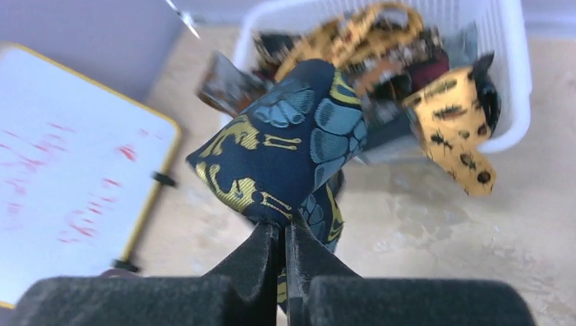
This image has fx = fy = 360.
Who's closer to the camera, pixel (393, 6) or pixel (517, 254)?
Pixel (517, 254).
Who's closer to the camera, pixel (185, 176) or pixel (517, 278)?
Pixel (517, 278).
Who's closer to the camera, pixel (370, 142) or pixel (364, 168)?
Pixel (370, 142).
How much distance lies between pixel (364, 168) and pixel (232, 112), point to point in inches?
About 7.7 in.
